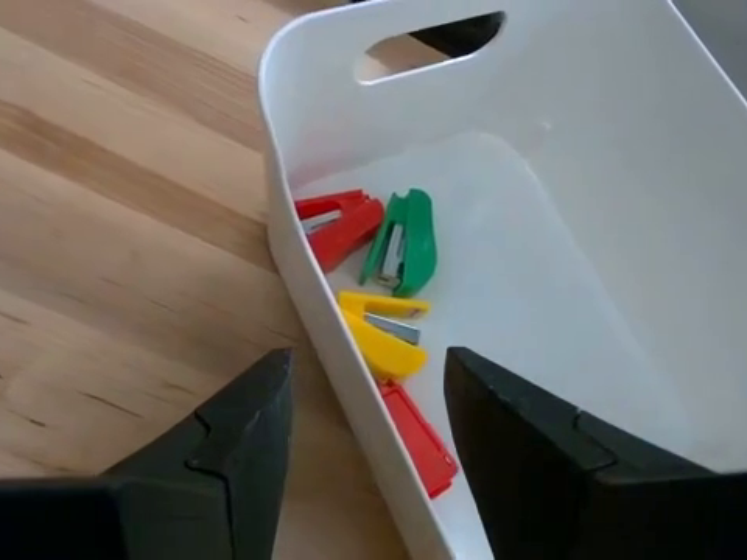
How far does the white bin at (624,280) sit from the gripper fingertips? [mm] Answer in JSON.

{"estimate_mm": 149}

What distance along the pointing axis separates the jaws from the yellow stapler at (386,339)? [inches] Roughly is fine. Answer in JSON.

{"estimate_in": 2}

